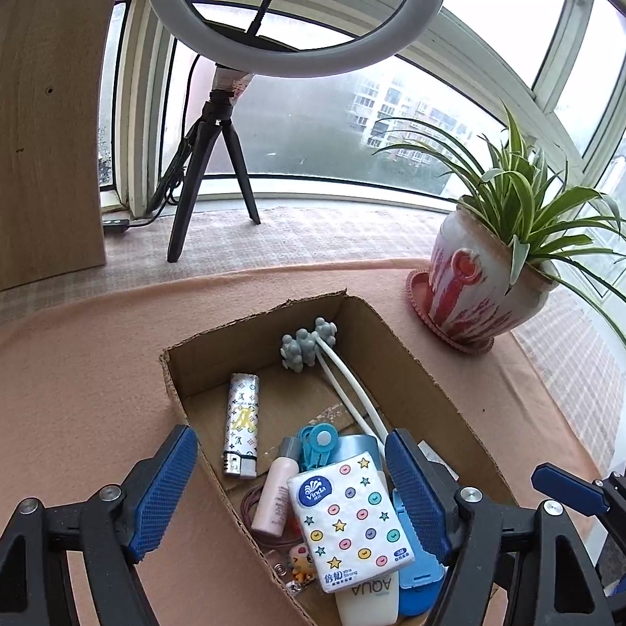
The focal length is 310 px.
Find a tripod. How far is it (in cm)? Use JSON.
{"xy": [198, 168], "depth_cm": 27.6}
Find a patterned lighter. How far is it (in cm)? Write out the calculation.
Position in the image: (241, 426)
Edge pixels: (225, 425), (257, 426)
Span in pixels = √((257 - 225)² + (426 - 425)²) = 32 px
Actual span ≈ 2.2 cm
Depth = focal length × actual span / span in pixels = 310 × 2.2 / 32 = 21.3 cm
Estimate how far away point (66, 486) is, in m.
0.16
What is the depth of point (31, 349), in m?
0.21
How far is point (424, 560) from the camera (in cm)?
16.2
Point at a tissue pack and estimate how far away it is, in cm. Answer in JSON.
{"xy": [349, 512], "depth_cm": 15.1}
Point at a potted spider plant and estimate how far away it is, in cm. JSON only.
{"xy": [485, 284], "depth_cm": 26.3}
